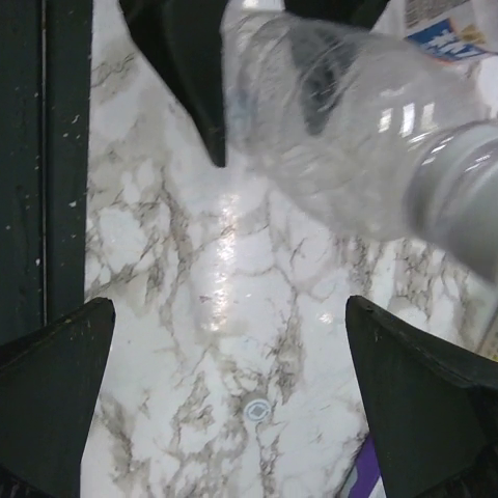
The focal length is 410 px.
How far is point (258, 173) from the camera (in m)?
0.364
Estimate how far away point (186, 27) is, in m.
0.123
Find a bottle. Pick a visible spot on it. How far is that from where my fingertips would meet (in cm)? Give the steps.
Where the fingertips would meet: pixel (227, 305), depth ≈ 14.9 cm
Bottle: pixel (369, 134), depth ≈ 10.5 cm
Ahead = object depth − fingertip depth = 10.5 − 14.9 = -4.4 cm
Right of the fingertips ≈ 3.8 cm
Down from the fingertips ≈ -5.0 cm
Distance = √(ahead² + right² + down²) = √((-4.4)² + 3.8² + (-5.0)²) = 7.7 cm
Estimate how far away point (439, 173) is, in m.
0.090
